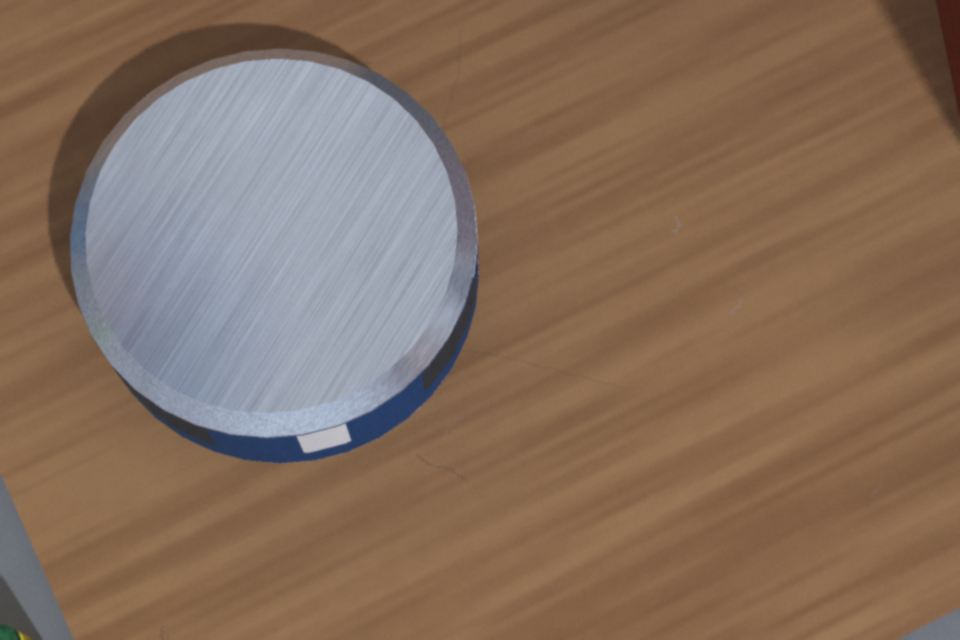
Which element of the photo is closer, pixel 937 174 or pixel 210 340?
pixel 210 340

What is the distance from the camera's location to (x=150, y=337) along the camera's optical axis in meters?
0.417

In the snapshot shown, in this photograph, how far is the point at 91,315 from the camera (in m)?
0.421

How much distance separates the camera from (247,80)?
1.418 feet

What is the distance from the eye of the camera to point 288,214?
42.4cm

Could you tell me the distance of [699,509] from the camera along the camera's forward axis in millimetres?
442

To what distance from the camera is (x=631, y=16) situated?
1.552ft

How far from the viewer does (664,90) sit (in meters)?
0.468

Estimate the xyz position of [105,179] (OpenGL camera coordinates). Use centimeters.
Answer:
(-7.8, 2.9, -42.7)

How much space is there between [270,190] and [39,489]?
85 mm

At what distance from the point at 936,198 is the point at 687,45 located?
0.218ft

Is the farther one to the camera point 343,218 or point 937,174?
point 937,174

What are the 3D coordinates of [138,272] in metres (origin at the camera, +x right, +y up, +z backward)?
(-0.070, 0.010, -0.421)

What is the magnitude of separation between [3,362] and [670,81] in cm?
16.3

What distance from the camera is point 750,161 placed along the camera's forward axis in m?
0.463

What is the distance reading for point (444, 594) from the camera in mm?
438

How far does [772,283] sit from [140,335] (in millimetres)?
140

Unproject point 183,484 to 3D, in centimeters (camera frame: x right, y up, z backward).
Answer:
(-6.4, -3.6, -44.5)

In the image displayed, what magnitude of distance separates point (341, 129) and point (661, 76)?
8.3cm
